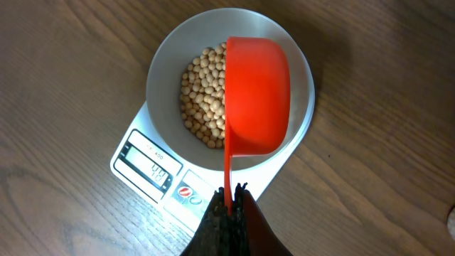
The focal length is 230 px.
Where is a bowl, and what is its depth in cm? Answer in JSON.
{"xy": [206, 30], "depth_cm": 18.3}
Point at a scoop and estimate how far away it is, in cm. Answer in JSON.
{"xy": [258, 79], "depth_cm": 9.2}
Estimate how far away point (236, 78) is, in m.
0.092
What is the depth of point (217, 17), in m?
0.171
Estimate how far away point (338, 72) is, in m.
0.235
